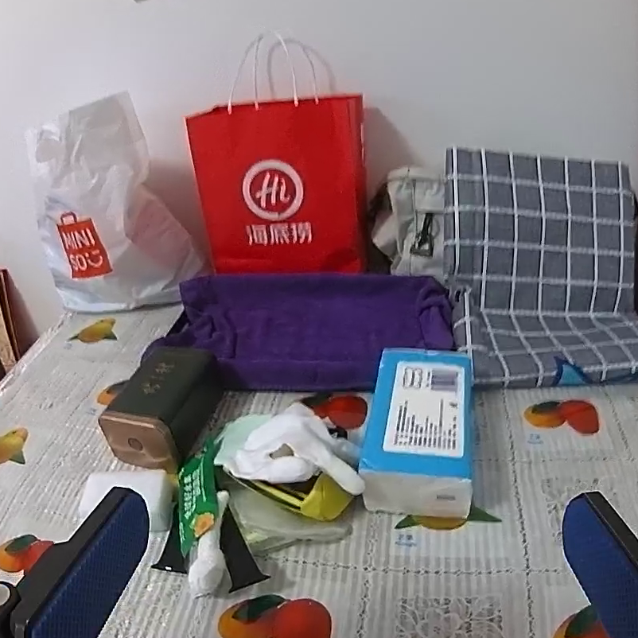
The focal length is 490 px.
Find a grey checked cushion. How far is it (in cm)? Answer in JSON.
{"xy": [538, 254], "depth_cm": 59.3}
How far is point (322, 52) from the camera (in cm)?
63.4
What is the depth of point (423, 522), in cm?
38.7
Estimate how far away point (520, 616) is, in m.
0.309
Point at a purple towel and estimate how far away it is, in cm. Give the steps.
Pixel: (308, 333)
Opposite edges: (168, 334), (450, 329)
Apparent span = √((450 − 168)² + (334 − 329)²) = 282 px
True span ≈ 35.0 cm
Distance = focal length × true span / apparent span = 490 × 35.0 / 282 = 60.8 cm
